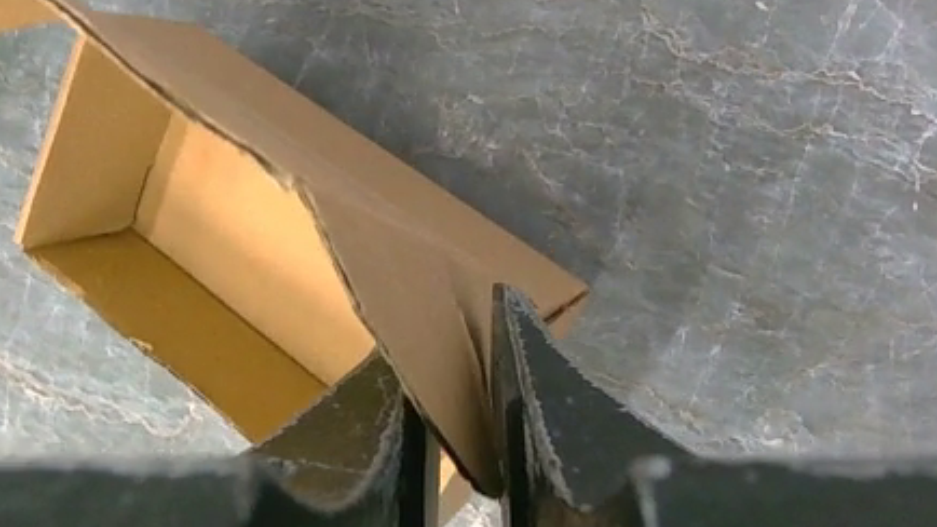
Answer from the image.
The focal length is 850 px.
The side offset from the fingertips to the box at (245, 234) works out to 3 inches left.
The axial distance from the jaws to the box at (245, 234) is 4 inches.
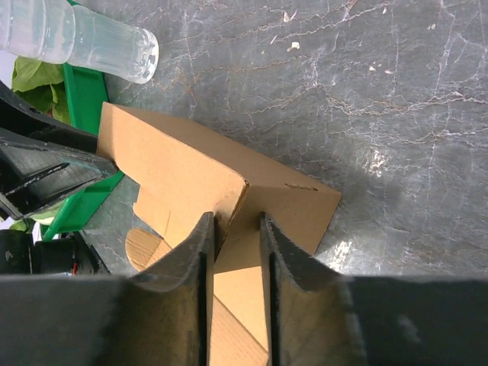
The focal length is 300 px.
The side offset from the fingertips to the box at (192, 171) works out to 1 inch left.
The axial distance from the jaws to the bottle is 8 inches.
